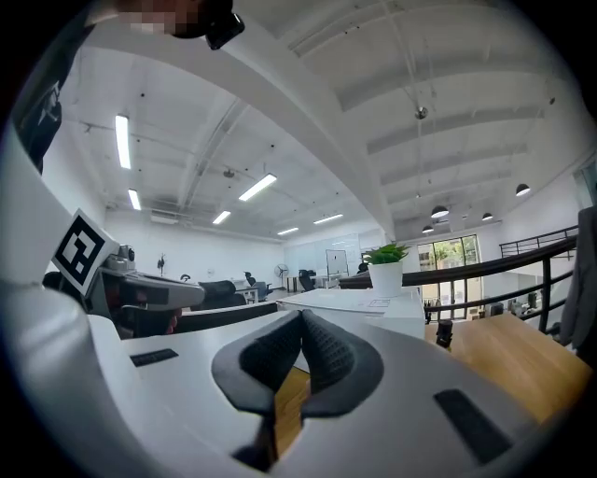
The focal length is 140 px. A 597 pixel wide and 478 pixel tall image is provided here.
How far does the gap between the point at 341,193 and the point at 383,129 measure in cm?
293.0

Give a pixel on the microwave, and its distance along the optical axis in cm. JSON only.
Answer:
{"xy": [360, 303], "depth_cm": 35.7}

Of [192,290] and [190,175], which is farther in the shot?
[190,175]

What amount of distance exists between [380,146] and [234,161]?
146.12 inches

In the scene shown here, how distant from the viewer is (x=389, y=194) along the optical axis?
463.3 centimetres

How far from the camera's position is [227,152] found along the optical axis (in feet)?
9.30

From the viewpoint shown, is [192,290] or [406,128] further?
[406,128]

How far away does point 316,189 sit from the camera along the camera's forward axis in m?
4.89

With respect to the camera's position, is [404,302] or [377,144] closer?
[404,302]

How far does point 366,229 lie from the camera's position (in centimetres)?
568.4

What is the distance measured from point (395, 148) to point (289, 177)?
121.11 inches

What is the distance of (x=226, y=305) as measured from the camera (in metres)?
1.19

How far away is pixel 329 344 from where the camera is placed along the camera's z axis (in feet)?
0.25

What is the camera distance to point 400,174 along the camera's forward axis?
12.254 ft

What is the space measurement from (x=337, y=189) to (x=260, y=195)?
279.9 centimetres

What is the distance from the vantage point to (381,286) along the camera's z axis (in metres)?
0.37

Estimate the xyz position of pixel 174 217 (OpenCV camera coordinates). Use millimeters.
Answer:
(-4856, -843, 4327)

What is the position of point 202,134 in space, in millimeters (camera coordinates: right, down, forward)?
(-1896, -2027, 2018)
